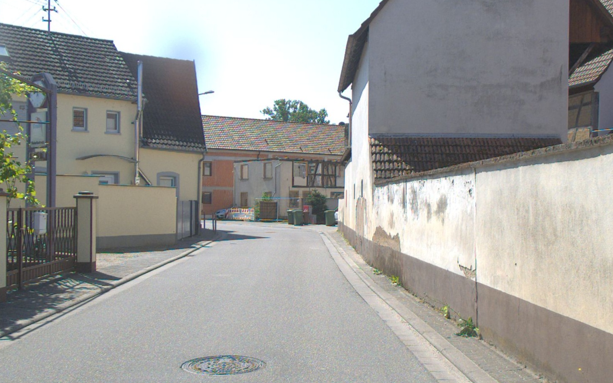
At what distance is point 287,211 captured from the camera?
6047 centimetres

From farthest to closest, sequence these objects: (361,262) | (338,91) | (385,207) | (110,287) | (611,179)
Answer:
(338,91) > (361,262) > (385,207) > (110,287) > (611,179)

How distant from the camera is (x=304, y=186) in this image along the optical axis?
61751 mm

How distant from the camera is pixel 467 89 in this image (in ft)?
56.8

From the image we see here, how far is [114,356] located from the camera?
7044mm

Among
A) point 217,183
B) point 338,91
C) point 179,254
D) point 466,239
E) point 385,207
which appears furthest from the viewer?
point 217,183

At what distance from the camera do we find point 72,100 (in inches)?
1144

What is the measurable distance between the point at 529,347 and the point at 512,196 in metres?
1.41

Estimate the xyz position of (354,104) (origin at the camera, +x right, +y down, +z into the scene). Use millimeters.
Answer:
(1666, -2860, 23389)

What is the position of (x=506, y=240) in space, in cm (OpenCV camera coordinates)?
(203, 47, 688)

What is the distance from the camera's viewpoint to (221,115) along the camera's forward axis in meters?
74.6

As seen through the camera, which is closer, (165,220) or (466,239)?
(466,239)

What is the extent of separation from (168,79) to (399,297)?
86.8ft

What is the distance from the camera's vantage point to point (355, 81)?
920 inches

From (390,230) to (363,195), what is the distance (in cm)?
580

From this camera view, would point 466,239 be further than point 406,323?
No

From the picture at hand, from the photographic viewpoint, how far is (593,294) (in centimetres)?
499

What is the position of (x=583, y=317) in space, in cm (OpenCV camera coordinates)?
(210, 91, 515)

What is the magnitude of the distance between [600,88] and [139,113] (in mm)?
19747

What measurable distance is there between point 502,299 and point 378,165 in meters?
9.35

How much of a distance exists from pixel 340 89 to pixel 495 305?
18.4 m

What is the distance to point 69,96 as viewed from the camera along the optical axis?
95.0ft

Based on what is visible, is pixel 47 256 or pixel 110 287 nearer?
pixel 110 287
